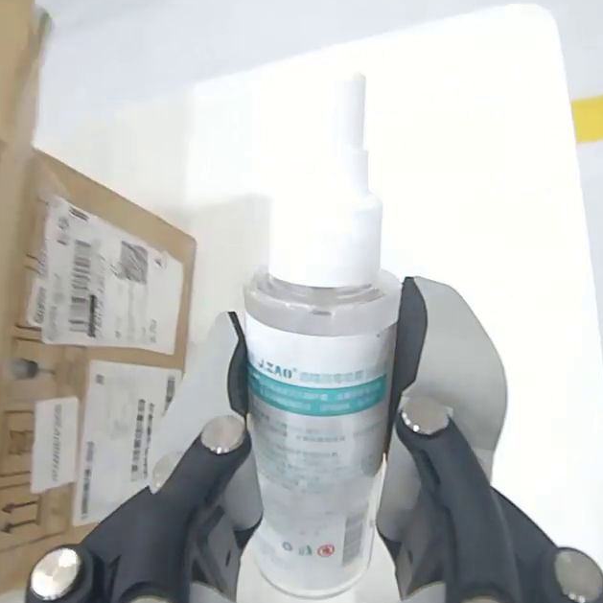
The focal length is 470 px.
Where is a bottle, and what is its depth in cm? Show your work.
Pixel: (324, 304)
Edges: (246, 338), (394, 335)
Span in the image = √((394 - 246)² + (338 - 335)²) = 148 px
Physical span ≈ 3.2 cm
Depth = focal length · physical span / span in the image = 470 · 3.2 / 148 = 10.2 cm
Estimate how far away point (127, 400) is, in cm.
30.7
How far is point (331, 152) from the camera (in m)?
0.097
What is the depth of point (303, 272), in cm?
9.8
